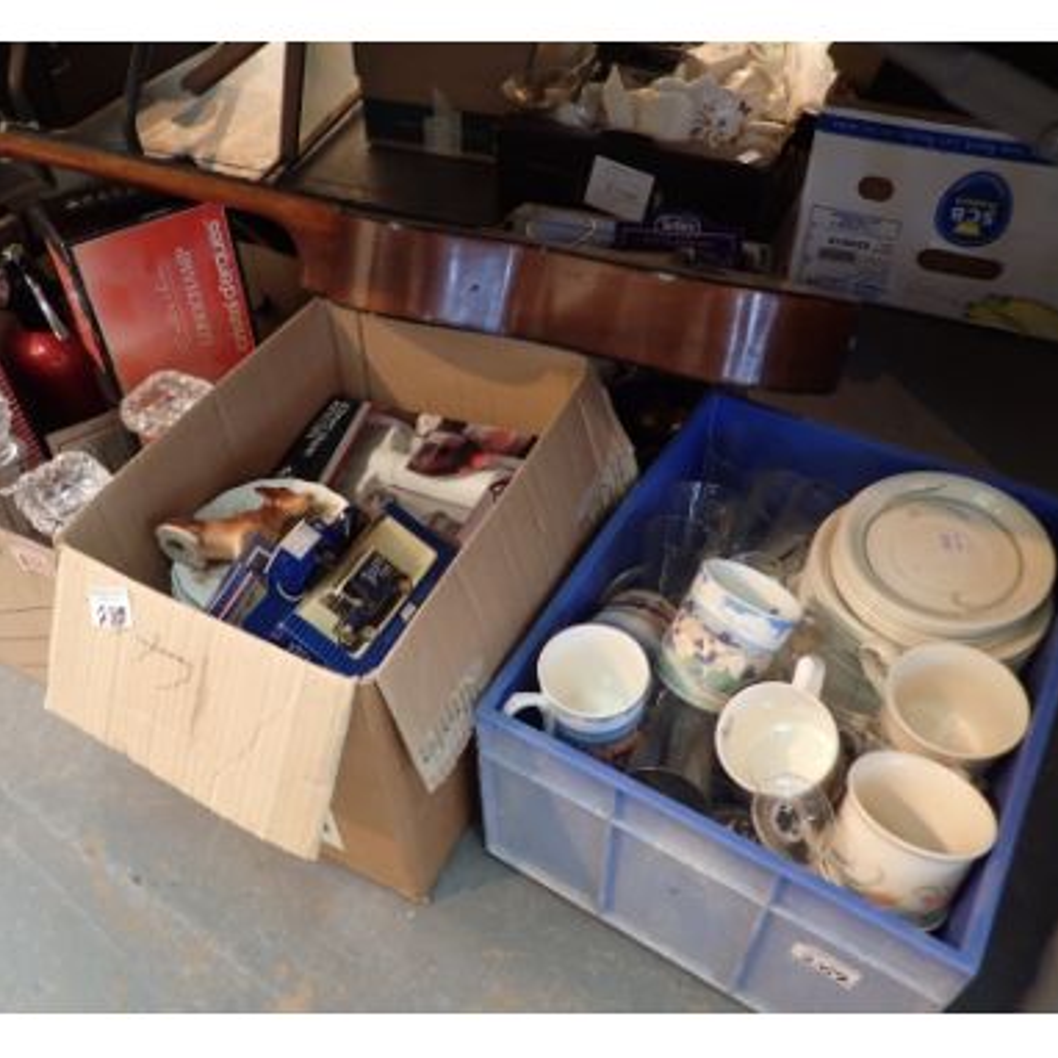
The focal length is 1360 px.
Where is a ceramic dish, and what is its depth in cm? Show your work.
Position in the image: (895, 635)
Opposite edges: (799, 585), (1034, 649)
Apparent size = √((1034 - 799)² + (649 - 585)²) = 244 px
True size ≈ 20.9 cm
Depth = focal length · true size / apparent size = 1360 · 20.9 / 244 = 116.5 cm
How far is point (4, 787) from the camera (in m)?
1.400
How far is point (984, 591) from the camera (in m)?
1.138
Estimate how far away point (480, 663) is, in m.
1.137
